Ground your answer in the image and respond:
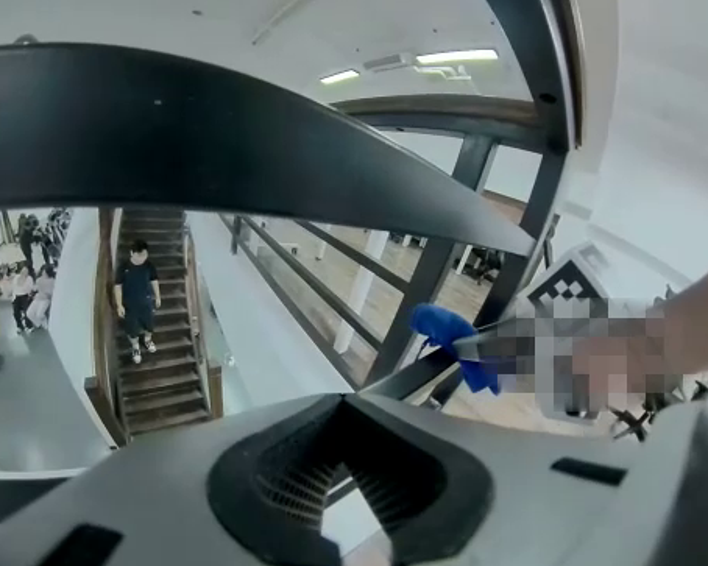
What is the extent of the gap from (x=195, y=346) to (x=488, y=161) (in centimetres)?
399.6

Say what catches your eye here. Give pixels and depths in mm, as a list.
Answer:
- cloth (453, 339): 297 mm

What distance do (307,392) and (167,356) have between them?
11.074 feet

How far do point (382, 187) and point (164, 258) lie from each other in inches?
182.65

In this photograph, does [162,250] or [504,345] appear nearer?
[504,345]

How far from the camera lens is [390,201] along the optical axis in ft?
0.515

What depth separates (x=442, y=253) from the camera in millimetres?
467

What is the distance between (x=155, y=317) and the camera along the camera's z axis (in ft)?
9.626

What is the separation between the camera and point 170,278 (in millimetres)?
3317

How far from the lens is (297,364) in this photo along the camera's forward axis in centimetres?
88.8

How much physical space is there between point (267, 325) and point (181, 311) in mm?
3243

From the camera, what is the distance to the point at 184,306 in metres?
3.305

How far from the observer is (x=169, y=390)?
8.654 feet

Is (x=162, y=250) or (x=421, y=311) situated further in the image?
(x=162, y=250)

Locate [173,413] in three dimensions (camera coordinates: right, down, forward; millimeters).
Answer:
(-2480, 1865, 2526)

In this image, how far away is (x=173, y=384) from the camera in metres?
2.714

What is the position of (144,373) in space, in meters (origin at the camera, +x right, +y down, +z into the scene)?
(-2.946, 1.320, 2.512)

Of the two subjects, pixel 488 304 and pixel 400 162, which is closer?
pixel 400 162
